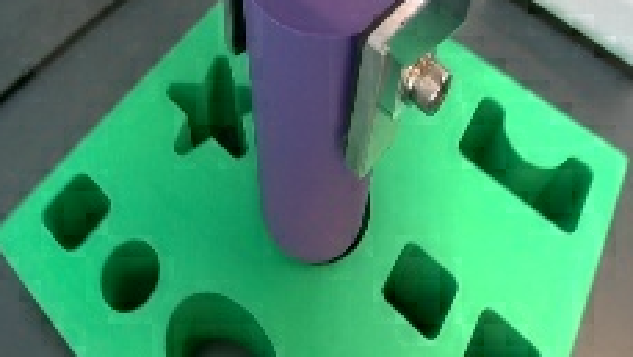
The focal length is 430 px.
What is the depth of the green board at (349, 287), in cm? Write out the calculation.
Physical size ≈ 25.3 cm
Edges: (30, 194), (571, 353)
Apparent size = sqrt((571 - 30)^2 + (353 - 194)^2) = 564 px
Depth = focal length * physical size / apparent size = 430 * 25.3 / 564 = 19.3 cm
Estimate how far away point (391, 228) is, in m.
0.21
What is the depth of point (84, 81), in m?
0.31
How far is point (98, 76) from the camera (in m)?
0.31
